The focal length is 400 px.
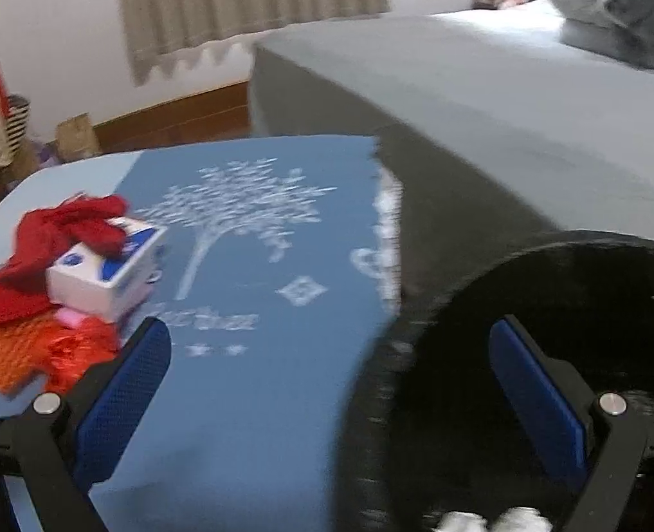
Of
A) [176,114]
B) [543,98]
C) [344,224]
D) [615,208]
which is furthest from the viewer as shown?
[176,114]

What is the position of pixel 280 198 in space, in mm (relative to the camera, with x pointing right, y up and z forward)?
(-47, 67, 389)

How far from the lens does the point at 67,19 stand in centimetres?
142.2

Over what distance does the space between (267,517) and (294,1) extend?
7.417 feet

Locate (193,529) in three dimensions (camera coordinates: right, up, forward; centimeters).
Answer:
(-6.8, -14.0, 16.4)

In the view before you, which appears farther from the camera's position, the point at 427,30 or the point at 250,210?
the point at 427,30

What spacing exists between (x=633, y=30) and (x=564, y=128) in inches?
32.19

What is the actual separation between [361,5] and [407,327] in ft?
7.563

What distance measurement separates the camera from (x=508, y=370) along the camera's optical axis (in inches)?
3.84

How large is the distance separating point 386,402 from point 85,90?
7.458ft

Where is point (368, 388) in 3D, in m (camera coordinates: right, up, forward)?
(0.022, -0.065, 0.201)

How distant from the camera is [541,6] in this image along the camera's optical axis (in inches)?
66.43

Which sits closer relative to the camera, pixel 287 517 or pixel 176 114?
pixel 287 517

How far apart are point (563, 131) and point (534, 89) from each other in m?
0.250

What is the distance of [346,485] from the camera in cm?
16.4

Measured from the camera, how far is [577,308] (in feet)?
0.872

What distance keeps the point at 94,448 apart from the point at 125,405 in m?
0.017

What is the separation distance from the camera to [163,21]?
1602mm

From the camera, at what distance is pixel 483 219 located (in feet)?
1.818

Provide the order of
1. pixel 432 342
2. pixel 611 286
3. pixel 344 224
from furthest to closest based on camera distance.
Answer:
pixel 344 224, pixel 611 286, pixel 432 342

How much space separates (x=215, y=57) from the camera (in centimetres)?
190.6

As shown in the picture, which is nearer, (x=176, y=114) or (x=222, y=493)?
(x=222, y=493)

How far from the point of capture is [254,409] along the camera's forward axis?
220 mm
